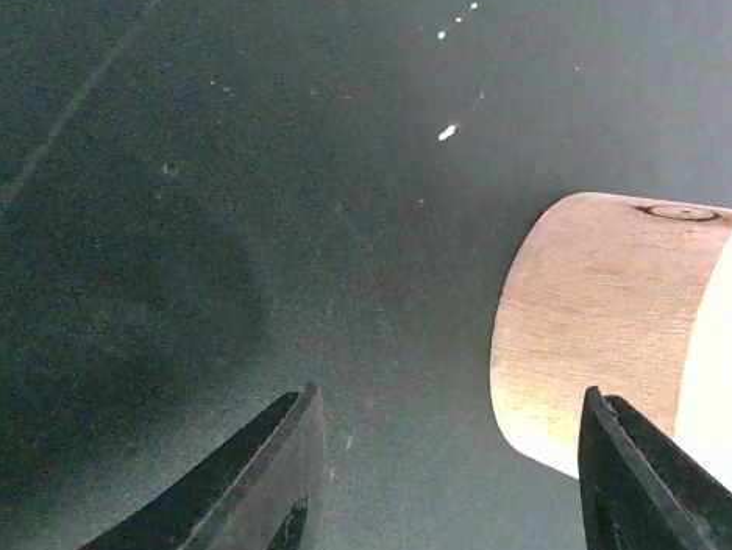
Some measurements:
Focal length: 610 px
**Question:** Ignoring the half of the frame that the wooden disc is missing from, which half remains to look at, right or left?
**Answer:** right

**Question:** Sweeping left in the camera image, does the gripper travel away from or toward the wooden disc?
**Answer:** away from

